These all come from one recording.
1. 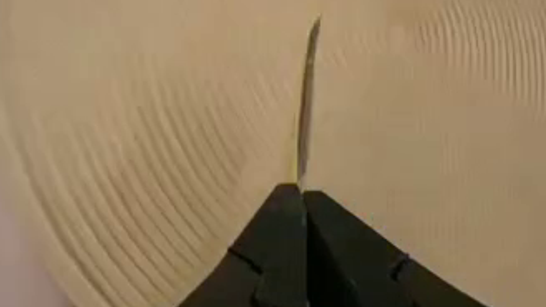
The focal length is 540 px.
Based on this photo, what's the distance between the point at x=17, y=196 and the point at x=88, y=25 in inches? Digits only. 3.2
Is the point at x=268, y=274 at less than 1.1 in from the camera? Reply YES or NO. NO
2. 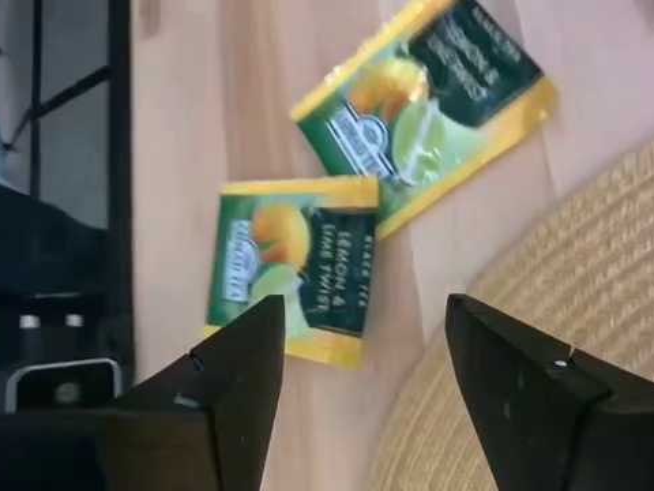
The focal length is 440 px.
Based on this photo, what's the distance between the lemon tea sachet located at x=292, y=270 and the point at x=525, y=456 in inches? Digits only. 4.2
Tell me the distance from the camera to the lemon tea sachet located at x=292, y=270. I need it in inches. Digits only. 6.5
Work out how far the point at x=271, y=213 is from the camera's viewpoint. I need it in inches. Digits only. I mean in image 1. 3.6
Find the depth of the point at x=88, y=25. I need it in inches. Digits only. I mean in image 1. 8.2
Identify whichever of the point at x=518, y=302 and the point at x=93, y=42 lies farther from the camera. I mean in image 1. point at x=518, y=302
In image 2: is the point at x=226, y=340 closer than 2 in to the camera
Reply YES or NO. NO
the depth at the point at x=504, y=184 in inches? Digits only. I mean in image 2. 5.3
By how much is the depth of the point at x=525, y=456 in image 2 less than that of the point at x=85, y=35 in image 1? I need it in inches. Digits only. 5.3
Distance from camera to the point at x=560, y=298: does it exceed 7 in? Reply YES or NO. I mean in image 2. NO
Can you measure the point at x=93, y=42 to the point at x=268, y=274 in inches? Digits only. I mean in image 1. 6.6
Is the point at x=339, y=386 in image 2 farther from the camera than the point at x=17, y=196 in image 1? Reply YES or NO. NO
